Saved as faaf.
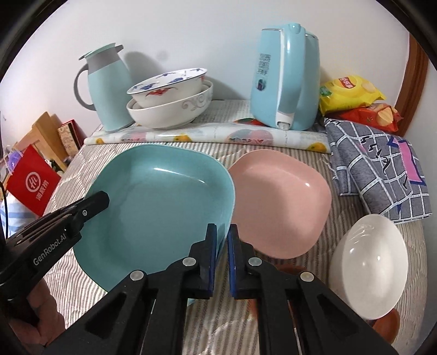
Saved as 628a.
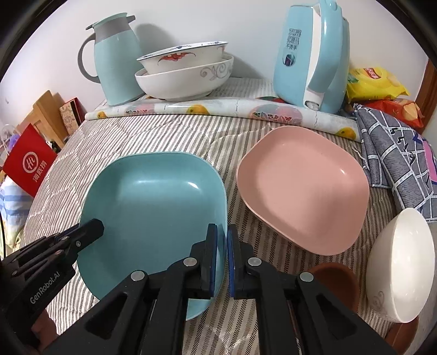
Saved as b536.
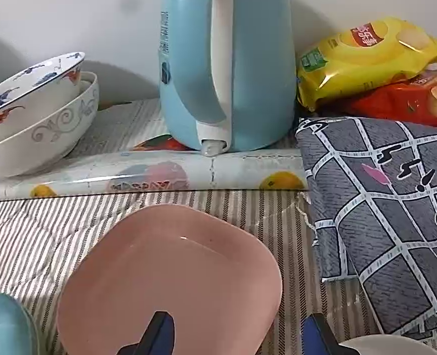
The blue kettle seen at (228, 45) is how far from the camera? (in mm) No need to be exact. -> ~240 mm
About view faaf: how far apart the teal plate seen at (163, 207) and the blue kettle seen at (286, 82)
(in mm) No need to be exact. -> ~216 mm
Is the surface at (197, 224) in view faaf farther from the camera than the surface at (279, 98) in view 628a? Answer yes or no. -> No
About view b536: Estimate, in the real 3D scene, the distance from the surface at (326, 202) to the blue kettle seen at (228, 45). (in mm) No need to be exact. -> ~148 mm
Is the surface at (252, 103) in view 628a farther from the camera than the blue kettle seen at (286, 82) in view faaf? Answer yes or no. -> Yes
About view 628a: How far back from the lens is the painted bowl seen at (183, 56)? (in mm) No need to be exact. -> ~196 mm
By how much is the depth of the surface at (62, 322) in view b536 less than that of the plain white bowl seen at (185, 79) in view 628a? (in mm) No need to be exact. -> 37 mm
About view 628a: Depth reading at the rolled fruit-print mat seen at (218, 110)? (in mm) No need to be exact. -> ~243 mm
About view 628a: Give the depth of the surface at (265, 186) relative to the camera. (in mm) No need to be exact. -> ~184 mm
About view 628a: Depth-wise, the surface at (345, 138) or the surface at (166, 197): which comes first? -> The surface at (166, 197)
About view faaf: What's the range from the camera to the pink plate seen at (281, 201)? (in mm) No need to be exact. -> ~224 mm
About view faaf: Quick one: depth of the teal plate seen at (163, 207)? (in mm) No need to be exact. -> ~156 mm
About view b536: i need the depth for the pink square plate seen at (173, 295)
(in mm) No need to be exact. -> ~217 mm
